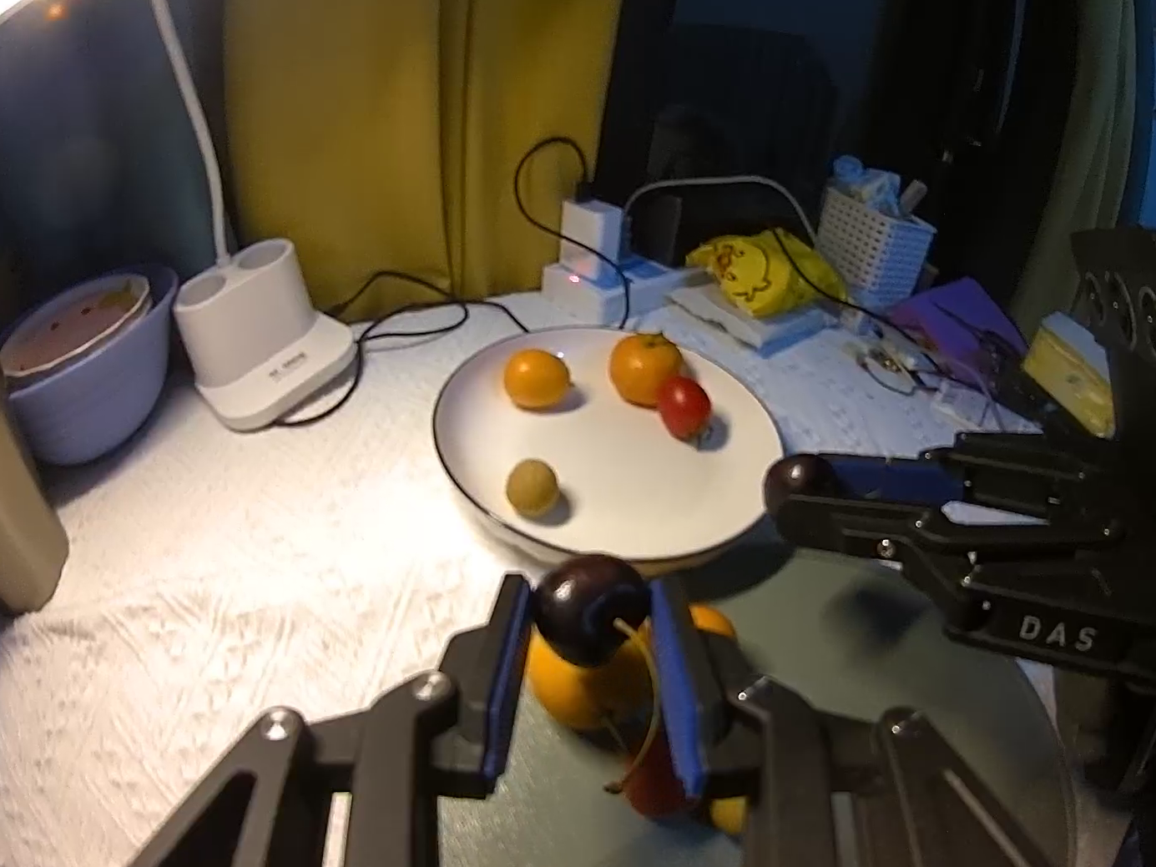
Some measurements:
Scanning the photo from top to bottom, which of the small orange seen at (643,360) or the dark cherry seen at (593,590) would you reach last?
the dark cherry
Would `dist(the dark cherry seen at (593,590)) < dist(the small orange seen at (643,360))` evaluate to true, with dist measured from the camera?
yes
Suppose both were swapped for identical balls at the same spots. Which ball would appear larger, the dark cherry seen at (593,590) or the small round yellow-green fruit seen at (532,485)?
the dark cherry
